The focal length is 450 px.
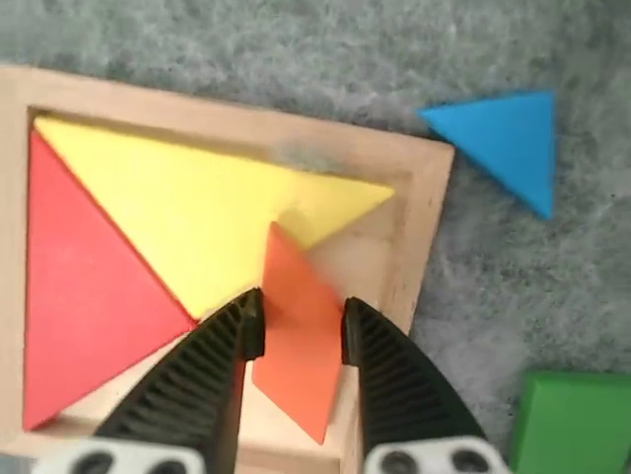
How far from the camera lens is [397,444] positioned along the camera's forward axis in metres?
0.109

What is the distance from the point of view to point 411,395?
11.8 cm

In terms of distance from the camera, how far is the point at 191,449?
108 mm

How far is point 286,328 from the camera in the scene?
11.35 inches

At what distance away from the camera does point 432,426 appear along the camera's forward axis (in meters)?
0.111

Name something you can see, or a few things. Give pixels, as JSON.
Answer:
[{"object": "wooden tray", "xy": [424, 227]}, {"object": "yellow triangle", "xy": [197, 207]}]

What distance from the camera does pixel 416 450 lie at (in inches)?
4.24

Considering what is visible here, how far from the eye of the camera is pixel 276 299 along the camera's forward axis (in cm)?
28.2

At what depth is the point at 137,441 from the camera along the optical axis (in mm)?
111
